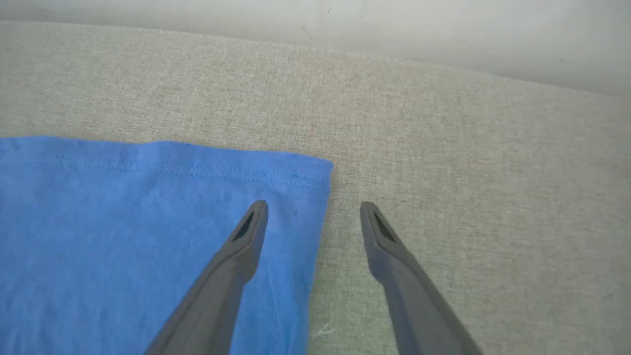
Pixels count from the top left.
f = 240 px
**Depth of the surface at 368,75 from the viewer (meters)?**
0.18 m

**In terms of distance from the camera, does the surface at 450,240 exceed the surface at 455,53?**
No

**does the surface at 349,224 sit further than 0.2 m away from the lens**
No

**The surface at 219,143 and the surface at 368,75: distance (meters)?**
0.12 m

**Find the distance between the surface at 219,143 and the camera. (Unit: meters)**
0.15 m

